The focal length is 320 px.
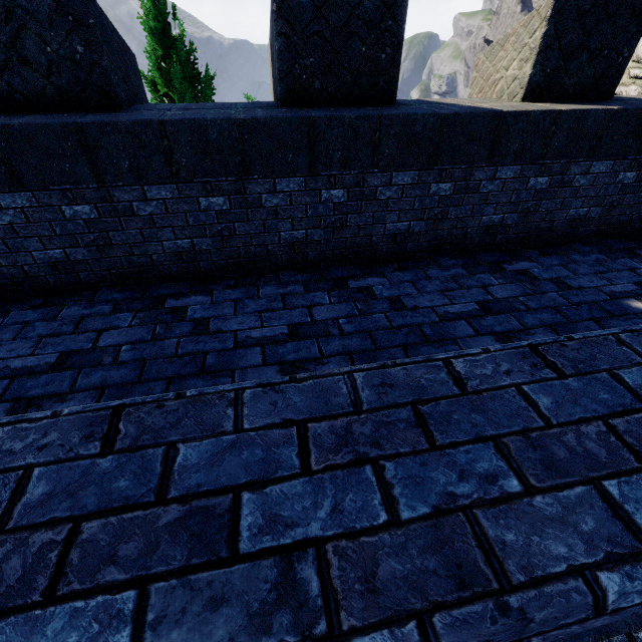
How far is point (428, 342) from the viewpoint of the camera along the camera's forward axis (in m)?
3.10

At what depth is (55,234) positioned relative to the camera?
3.35 meters

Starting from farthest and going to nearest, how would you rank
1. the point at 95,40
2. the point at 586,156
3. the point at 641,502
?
the point at 586,156, the point at 95,40, the point at 641,502

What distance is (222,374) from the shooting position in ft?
9.12

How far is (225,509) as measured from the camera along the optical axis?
1.00 m

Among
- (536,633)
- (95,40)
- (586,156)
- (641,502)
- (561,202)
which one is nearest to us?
(536,633)

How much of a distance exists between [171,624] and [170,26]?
10.9 meters

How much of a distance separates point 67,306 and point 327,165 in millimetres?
3234

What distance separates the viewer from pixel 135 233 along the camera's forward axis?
11.5 feet

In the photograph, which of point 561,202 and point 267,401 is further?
point 561,202

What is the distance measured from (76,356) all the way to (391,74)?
4364mm

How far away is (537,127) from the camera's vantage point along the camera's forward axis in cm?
361

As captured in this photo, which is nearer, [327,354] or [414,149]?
[327,354]

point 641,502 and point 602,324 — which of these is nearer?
point 641,502

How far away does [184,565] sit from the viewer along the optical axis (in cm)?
89

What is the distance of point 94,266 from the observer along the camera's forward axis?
364cm

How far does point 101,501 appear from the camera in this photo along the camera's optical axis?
102cm

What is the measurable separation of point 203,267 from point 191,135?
4.62 feet

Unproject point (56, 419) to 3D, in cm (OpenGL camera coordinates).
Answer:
(-103, -38, -125)

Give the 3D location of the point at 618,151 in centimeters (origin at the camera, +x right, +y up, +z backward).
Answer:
(370, 210, -399)

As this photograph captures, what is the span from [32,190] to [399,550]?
414 cm

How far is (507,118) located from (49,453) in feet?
15.2

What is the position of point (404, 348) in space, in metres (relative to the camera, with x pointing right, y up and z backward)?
(0.80, -0.26, -3.07)
